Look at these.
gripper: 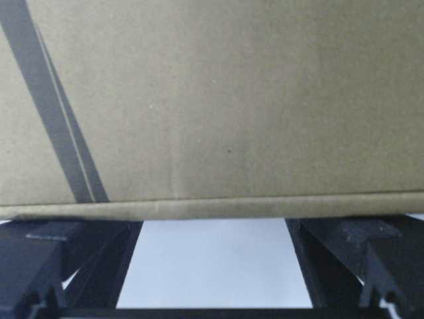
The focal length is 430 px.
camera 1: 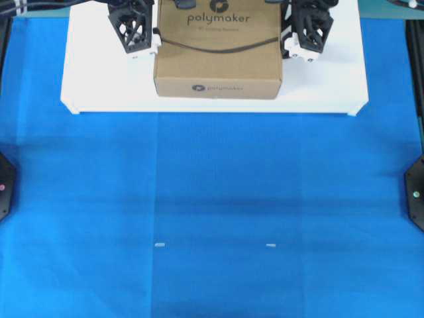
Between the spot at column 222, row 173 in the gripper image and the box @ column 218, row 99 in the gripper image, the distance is 1.7 cm.
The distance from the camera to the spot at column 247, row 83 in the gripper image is 8.9 cm.
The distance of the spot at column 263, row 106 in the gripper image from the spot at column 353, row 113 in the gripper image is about 1.9 cm.
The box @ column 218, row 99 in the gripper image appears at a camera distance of 9.1 cm.
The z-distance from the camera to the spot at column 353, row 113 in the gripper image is 9.1 cm.
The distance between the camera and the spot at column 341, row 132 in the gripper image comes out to 9.2 cm.
